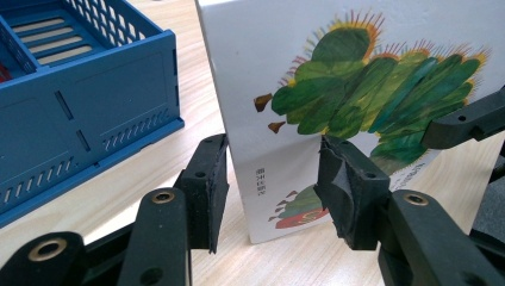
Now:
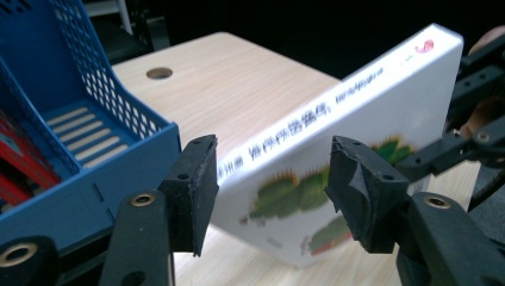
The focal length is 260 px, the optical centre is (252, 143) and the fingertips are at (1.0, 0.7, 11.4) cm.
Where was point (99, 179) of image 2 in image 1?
[65, 86]
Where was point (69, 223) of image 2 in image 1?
[25, 139]
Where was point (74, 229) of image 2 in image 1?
[33, 148]
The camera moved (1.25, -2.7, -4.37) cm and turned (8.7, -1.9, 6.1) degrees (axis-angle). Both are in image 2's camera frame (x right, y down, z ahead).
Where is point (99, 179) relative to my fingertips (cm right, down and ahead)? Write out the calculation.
Match in image 1: (65, 86)
Lens distortion: small
Corrected for the turn = (65, 86) rotated by (-8.7, 1.9, -6.1) degrees = (78, 146)
Parallax in y = 146 − 179 = -33 px
Pixels from centre = 146 − 143 = 3 px
Depth = (focal length × move down − pixels from centre × move ahead) / parallax = (260 × (-2.7) − 3 × (-4.37)) / (-33) = (-702 − (-13.11)) / (-33) = -688.89 / (-33) = 20.9 cm
Right of the camera = (x − centre x) × depth / focal length = (99 − 252) × 20.9 / 260 = -12.3 cm
Down from the camera = (y − centre y) × depth / focal length = (179 − 143) × 20.9 / 260 = 2.9 cm
From the fingertips = (right, down, depth) − fingertips = (-12.3, 2.9, 20.9) − (1.0, 0.7, 11.4) = (-13.3, 2.2, 9.5) cm
Would closing now pinch that exact spot? no
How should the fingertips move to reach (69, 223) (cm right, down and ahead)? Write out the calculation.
Match in image 1: (25, 139)
Lens distortion: small
Corrected for the turn = (25, 139) rotated by (-8.7, 1.9, -6.1) degrees = (39, 202)
Parallax in x = 39 − 69 = -30 px
Pixels from centre = 39 − 252 = -213 px
Depth = (focal length × move right − pixels from centre × move ahead) / parallax = (260 × 1.25 − (-213) × (-4.37)) / (-30) = (325 − 930.81) / (-30) = -605.81 / (-30) = 20.2 cm
Right of the camera ≈ -14.4 cm
Down from the camera ≈ 6.3 cm
From the fingertips = (right, down, depth) − fingertips = (-14.4, 6.3, 20.2) − (1.0, 0.7, 11.4) = (-15.4, 5.6, 8.8) cm
Would closing now pinch that exact spot? no
